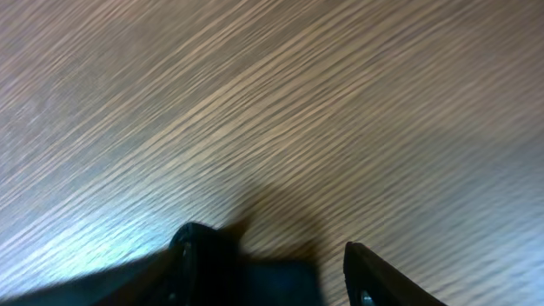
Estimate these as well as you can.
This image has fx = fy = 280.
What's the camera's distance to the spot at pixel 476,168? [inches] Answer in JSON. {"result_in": 4.1}
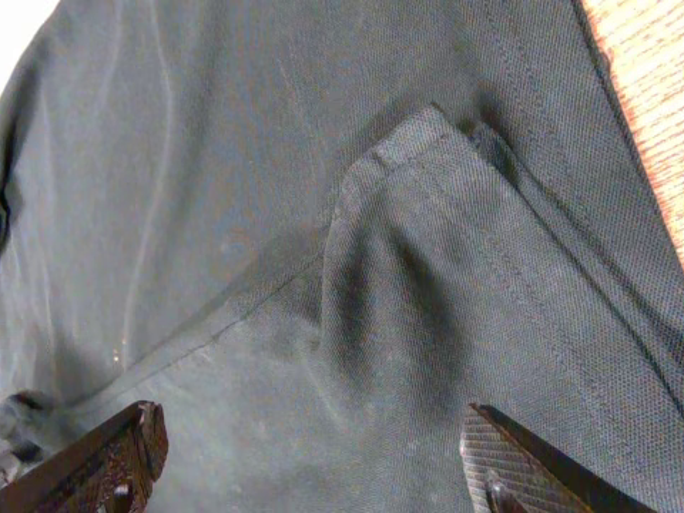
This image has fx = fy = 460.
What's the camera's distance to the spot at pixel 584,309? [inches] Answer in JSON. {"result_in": 5.4}
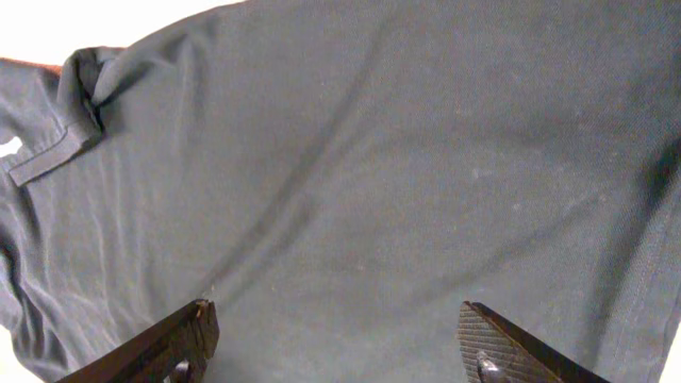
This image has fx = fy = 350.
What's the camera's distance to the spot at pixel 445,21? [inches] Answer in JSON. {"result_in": 6.6}
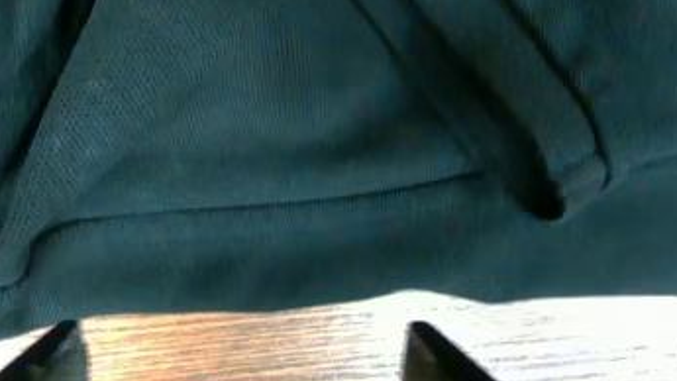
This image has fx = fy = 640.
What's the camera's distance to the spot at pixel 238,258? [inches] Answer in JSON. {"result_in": 6.1}
